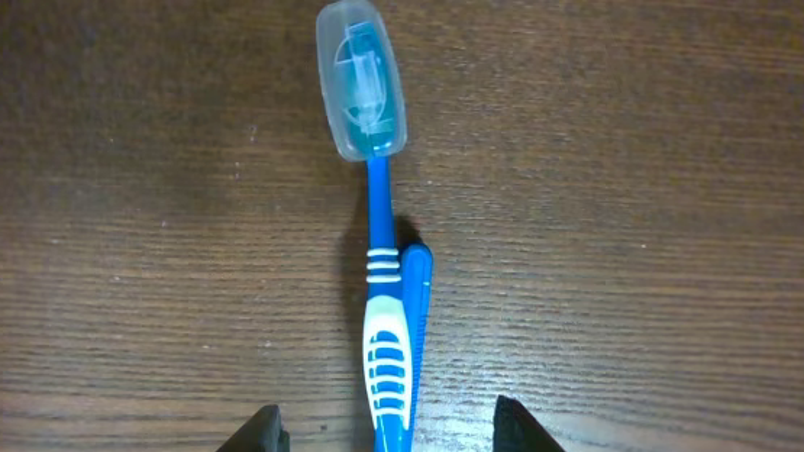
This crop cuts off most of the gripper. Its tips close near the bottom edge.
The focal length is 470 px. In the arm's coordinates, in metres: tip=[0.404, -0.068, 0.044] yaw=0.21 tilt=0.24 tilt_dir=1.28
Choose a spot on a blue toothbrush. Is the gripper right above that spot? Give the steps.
Blue toothbrush: at (359, 74)
Where the gripper would land: (354, 360)
Offset right in the image ≈ 0.001 m
Offset up in the image ≈ 0.073 m
Image right, in the arm's axes = (cos(yaw), sin(yaw)) = (cos(0.21), sin(0.21)) = (0.978, 0.208)
Image up, in the arm's axes = (-sin(yaw), cos(yaw)) = (-0.208, 0.978)
Move = offset right × image right + offset up × image up = 0.001 × (0.978, 0.208) + 0.073 × (-0.208, 0.978) = (-0.014, 0.072) m
Goal = tip + move = (0.404, -0.068) + (-0.014, 0.072) = (0.390, 0.004) m
Distance to move = √((-0.014)² + 0.072²) = 0.073 m
Lined up (within 0.02 m)? 0.073 ≥ 0.02, so no
